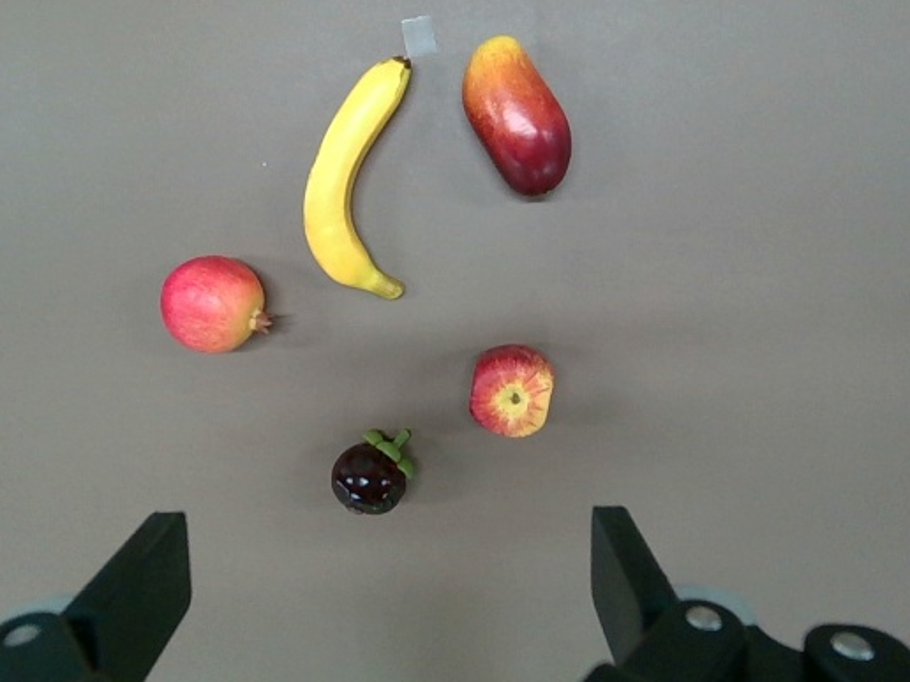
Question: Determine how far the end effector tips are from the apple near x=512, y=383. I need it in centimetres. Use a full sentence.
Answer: The straight-line distance between the gripper tips and the apple near x=512, y=383 is 35.6 cm.

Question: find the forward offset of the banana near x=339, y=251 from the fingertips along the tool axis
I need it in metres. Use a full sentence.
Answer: The approach-axis offset between the TCP and the banana near x=339, y=251 is 0.377 m.

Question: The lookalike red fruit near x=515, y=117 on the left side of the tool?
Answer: no

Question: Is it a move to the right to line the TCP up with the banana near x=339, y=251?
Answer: no

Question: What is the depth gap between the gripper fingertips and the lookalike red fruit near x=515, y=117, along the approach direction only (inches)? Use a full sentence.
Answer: Along the tool axis, the lookalike red fruit near x=515, y=117 sits beyond the tool tip by 13.4 in.

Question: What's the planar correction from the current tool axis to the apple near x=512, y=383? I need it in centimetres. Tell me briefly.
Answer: You'd move 6.6 cm to the right and 5.6 cm down.

